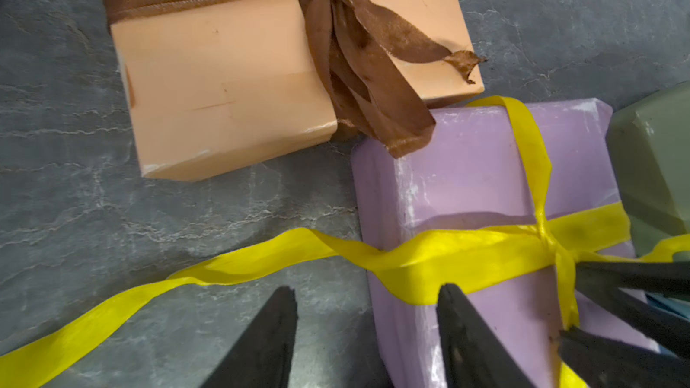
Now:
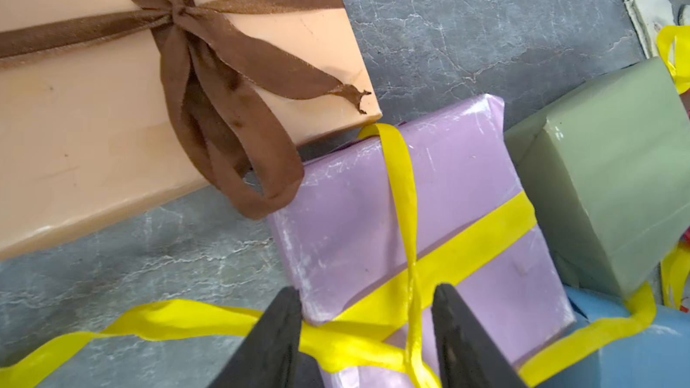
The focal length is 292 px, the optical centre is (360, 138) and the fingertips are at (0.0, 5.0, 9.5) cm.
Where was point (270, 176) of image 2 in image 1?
[398, 124]
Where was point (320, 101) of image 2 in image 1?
[432, 68]
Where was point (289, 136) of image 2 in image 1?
[415, 92]
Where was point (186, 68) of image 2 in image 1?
[330, 22]
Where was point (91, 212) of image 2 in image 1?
[242, 143]
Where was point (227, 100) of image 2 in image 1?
[357, 57]
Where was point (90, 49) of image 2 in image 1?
[247, 0]
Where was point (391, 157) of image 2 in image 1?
[518, 122]
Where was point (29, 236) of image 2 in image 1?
[192, 157]
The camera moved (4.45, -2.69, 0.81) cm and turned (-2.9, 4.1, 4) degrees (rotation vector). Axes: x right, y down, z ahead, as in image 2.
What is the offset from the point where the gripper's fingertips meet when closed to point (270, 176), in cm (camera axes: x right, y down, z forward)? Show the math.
Match in image 1: (398, 124)
Lens distortion: small
With the camera's turn undone = (398, 124) rotated by (2.9, -4.1, -4) degrees = (375, 107)
Shift in x = 375 - 270 = 105 px
Pixels from centre = 375 - 360 = 15 px
Depth = (focal length * move right - pixels from centre * move ahead) / shift = (292 * 4.45 - 15 * 0.81) / 105 = (1299.4 - 12.15) / 105 = 1287.25 / 105 = 12.3 cm
Right of the camera = (x - centre x) * depth / focal length = (270 - 360) * 12.3 / 292 = -3.8 cm
Down from the camera = (y - centre y) * depth / focal length = (176 - 138) * 12.3 / 292 = 1.6 cm
Offset = (right, down, depth) - fingertips = (-3.8, 1.6, 12.3) - (0.0, 5.0, 9.5) = (-3.8, -3.4, 2.8) cm
If I closed now, would that point be between the fingertips? no
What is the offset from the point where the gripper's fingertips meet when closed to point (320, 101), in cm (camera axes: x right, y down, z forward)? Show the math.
Match in image 1: (432, 68)
Lens distortion: small
With the camera's turn undone = (432, 68) rotated by (2.9, -4.1, -4) degrees = (405, 49)
Shift in x = 405 - 320 = 85 px
Pixels from centre = 405 - 360 = 45 px
Depth = (focal length * move right - pixels from centre * move ahead) / shift = (292 * 4.45 - 45 * 0.81) / 85 = (1299.4 - 36.45) / 85 = 1262.95 / 85 = 14.9 cm
Right of the camera = (x - centre x) * depth / focal length = (320 - 360) * 14.9 / 292 = -2.0 cm
Down from the camera = (y - centre y) * depth / focal length = (101 - 138) * 14.9 / 292 = -1.9 cm
Offset = (right, down, depth) - fingertips = (-2.0, -1.9, 14.9) - (0.0, 5.0, 9.5) = (-2.0, -6.9, 5.4) cm
If I closed now, would that point be between the fingertips? no
